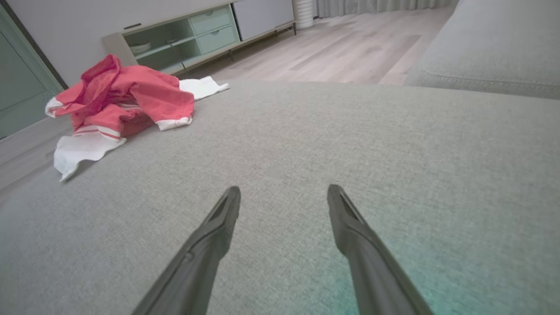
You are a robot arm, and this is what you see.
Estimate how far from the lens the low cabinet at (197,30) is. Roughly is fine. Spell it out.
Answer: one hundred seventy-six centimetres
How do the spot at (245,36) and the spot at (40,190) compare, which is closer to the camera?
Answer: the spot at (40,190)
What's the range from the camera to the spot at (474,71)? Roughly is fine. Spell it out.
Answer: thirty-five centimetres
distance from camera to the spot at (244,43)? Roughly is fine. Spell it out.
Answer: two hundred eleven centimetres
Compute the depth of the spot at (498,57) in camera coordinates. Roughly is fine. Spell it out.
Answer: thirty-four centimetres
